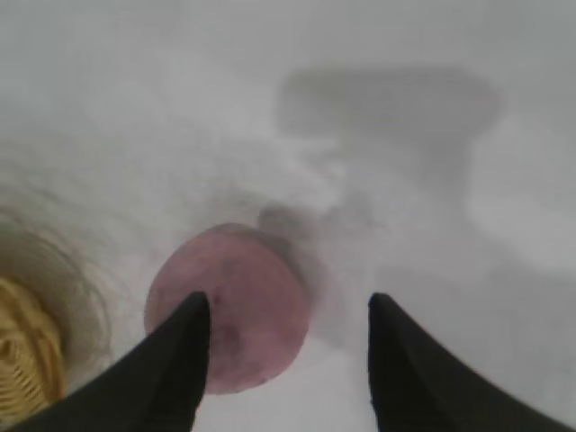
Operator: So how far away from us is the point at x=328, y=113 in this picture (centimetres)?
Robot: 18.5 centimetres
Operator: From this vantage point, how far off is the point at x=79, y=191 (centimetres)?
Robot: 22.7 centimetres
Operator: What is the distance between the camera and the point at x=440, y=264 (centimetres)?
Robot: 18.3 centimetres
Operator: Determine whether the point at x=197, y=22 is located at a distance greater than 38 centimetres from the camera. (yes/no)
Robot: No
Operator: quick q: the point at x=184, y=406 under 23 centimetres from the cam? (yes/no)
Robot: Yes
